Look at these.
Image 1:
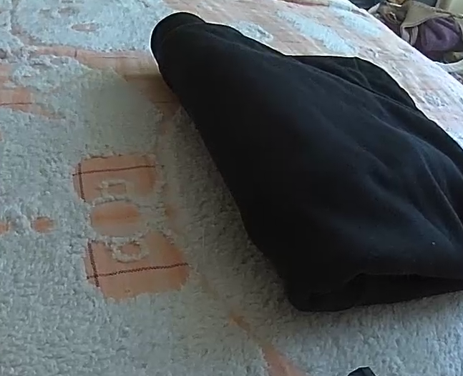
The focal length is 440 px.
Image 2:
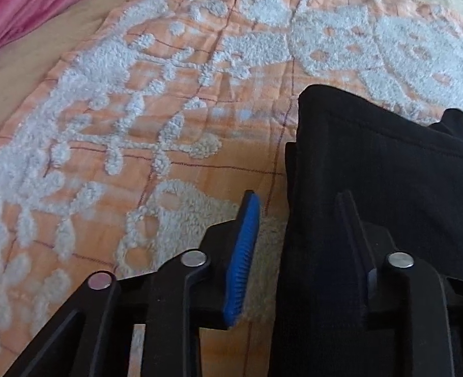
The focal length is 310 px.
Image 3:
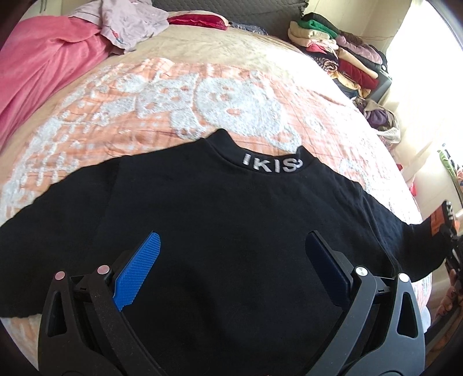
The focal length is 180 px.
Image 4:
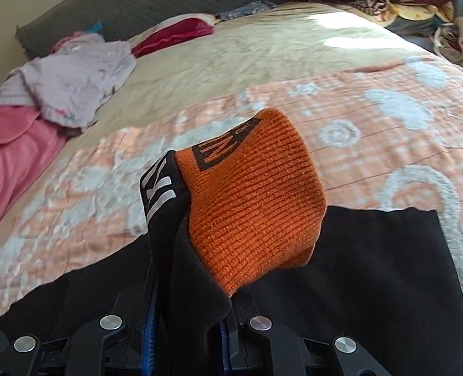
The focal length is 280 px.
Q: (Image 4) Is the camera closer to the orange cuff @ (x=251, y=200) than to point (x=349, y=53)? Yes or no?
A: Yes.
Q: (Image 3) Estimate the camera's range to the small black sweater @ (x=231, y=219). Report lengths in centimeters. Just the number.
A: 17.2
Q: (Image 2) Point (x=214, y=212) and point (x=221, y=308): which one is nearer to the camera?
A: point (x=221, y=308)
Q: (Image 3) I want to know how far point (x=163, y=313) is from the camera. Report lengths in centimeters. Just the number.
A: 10.9
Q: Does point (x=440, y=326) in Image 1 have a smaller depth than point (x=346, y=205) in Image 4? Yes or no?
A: Yes.
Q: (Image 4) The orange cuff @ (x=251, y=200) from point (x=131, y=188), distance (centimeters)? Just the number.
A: 35.0
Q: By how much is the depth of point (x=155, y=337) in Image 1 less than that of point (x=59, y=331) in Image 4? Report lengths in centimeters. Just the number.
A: 4.5
